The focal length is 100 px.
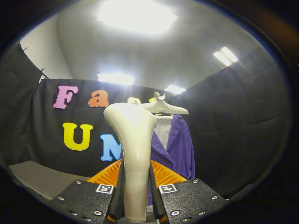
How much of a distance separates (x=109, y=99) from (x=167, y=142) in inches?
31.52

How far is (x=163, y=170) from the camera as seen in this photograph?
3.87 inches

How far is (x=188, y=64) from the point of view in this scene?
210.6 cm

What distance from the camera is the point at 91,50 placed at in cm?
134.8

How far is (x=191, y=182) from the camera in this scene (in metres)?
0.063

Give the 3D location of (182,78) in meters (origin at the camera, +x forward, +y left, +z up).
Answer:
(2.772, -0.981, 1.116)

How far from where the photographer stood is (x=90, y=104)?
0.879 m

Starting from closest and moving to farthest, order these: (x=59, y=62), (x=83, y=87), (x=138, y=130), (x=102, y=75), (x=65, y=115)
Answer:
(x=138, y=130)
(x=65, y=115)
(x=83, y=87)
(x=59, y=62)
(x=102, y=75)

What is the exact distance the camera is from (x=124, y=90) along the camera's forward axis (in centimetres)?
113.0

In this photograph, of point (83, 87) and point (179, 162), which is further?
point (83, 87)

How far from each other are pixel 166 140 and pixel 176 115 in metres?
0.161

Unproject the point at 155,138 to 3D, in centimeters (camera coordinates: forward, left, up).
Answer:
(41.9, -2.5, -12.7)

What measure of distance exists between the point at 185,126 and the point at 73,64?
250.2cm

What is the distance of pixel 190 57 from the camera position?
1817 millimetres

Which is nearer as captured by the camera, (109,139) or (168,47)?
(109,139)

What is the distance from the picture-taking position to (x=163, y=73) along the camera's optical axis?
251.5cm

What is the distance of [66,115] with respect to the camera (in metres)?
0.722

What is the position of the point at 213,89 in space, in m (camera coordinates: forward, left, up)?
(0.815, -0.612, 0.248)

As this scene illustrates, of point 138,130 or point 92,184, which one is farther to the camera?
point 138,130

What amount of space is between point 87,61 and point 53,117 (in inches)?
66.82

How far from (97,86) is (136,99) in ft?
1.589

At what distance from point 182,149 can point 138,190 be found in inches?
16.45

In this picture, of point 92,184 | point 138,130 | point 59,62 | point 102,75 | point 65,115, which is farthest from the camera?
point 102,75
